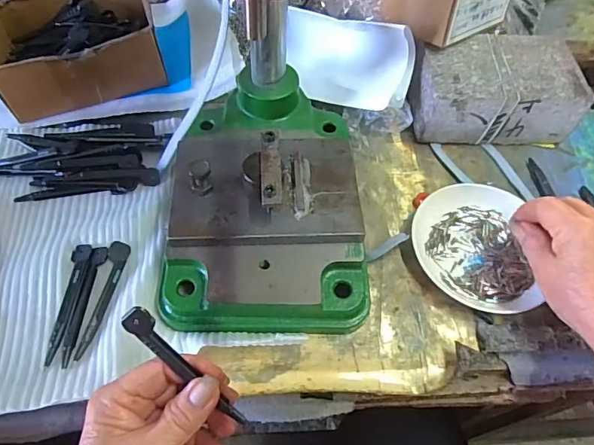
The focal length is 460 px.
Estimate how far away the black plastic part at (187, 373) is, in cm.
27.1
